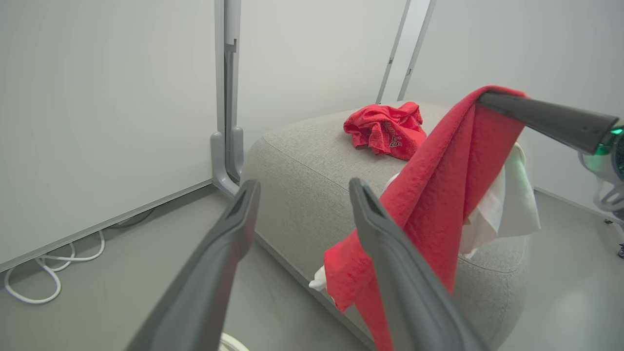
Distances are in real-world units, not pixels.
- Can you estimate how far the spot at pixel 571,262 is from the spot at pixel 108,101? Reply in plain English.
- Roughly 56.7 inches.
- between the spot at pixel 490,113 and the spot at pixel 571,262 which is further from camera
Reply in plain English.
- The spot at pixel 571,262 is deeper.
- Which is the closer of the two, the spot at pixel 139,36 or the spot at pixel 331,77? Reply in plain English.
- The spot at pixel 139,36 is in front.
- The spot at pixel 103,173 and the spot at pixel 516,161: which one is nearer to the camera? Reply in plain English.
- I'd say the spot at pixel 516,161.
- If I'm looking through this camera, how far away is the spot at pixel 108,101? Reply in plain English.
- The depth is 18.6 inches.
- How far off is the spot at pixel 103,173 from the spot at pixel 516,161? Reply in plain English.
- My estimate is 28.5 inches.
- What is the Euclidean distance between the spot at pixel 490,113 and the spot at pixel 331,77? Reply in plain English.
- Somewhere around 36.9 inches.
